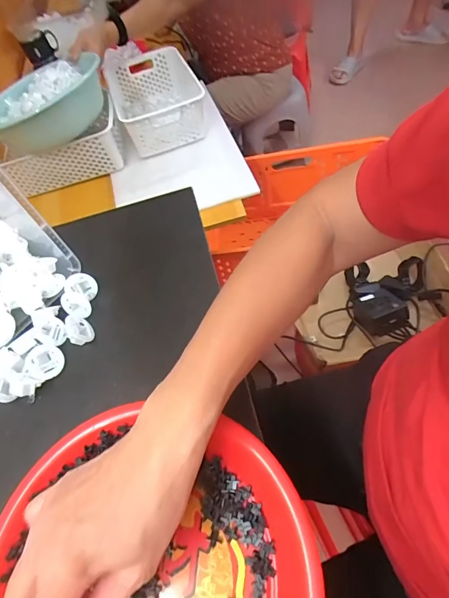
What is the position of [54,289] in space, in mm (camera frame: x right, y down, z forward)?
(-189, -11, 409)

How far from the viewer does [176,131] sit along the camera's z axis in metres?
0.906

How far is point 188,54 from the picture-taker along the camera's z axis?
4.005 feet

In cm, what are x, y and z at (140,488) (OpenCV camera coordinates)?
(-4.6, 10.4, 20.5)

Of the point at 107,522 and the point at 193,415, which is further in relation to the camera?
the point at 193,415

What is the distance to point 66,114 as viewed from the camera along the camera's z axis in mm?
825

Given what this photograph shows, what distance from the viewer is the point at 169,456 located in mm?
215

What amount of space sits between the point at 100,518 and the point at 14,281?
0.305 metres

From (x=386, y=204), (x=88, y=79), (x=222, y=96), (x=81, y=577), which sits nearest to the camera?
(x=81, y=577)

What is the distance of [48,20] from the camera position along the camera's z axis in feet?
4.422

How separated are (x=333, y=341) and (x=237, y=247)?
730 mm

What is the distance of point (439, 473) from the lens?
0.277 meters

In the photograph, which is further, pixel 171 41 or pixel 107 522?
pixel 171 41

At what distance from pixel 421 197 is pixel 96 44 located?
38.19 inches

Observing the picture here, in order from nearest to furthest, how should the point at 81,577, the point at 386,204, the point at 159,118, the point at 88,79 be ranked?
the point at 81,577
the point at 386,204
the point at 88,79
the point at 159,118

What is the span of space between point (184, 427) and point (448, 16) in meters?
2.834

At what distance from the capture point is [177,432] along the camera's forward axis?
222mm

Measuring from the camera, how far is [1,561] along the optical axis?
0.882ft

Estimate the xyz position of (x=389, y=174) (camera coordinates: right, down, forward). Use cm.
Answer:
(10.2, -7.7, 23.2)

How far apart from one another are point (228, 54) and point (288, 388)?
44.68 inches

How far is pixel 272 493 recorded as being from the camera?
0.271m

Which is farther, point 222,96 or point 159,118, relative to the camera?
point 222,96

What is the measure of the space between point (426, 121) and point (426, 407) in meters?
0.213
